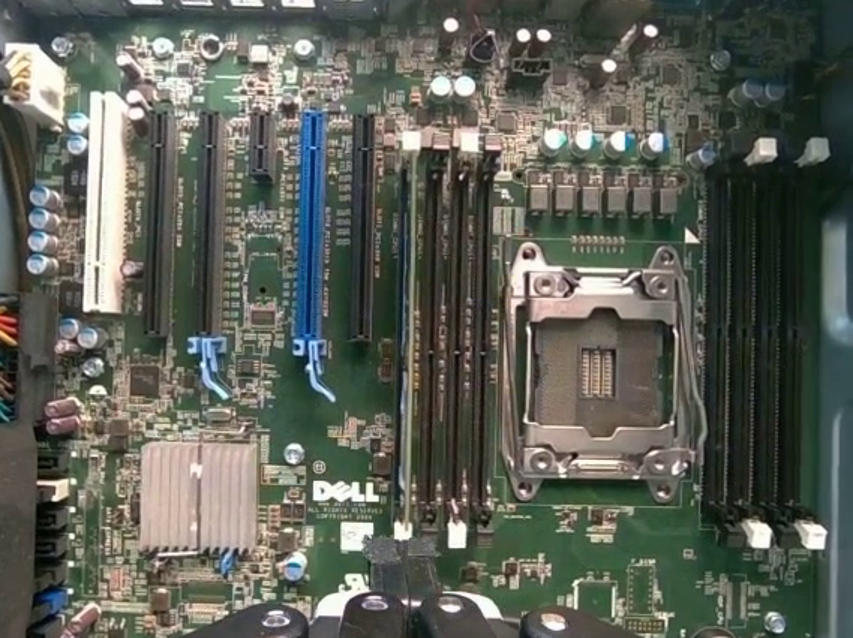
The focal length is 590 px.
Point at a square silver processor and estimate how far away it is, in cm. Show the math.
Position in the image: (598, 363)
Edge pixels: (600, 478), (605, 269)
Size in pixels = sqrt((605 - 600)^2 + (478 - 269)^2) = 209 px
True size ≈ 8.3 cm
Depth = focal length * true size / size in pixels = 590 * 8.3 / 209 = 23.4 cm
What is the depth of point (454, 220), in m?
0.238
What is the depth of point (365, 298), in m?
0.235
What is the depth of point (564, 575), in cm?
23.7
